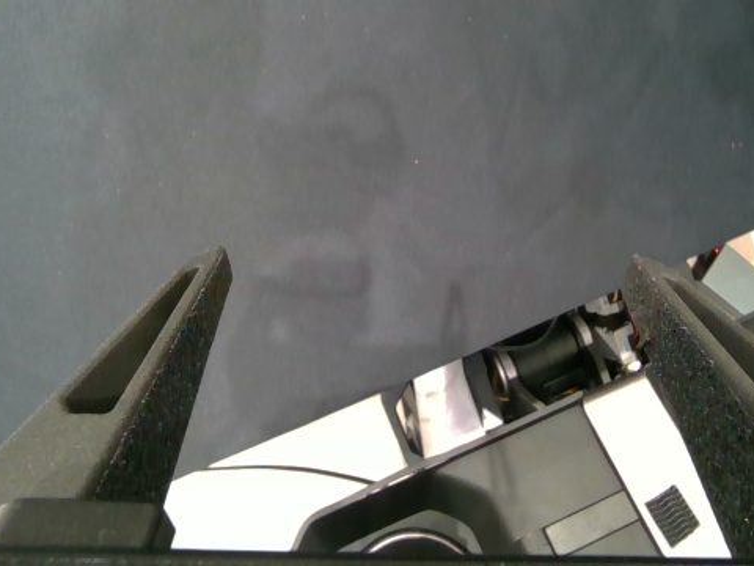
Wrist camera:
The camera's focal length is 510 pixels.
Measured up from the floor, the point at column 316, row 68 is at 0.0 centimetres.
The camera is 27.9 centimetres above the floor.
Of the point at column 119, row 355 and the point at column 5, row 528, the point at column 119, row 355 is lower.
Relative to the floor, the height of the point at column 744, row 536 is 21.0 centimetres.
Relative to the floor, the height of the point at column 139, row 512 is 21.5 centimetres.
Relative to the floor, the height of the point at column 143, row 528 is 21.6 centimetres.
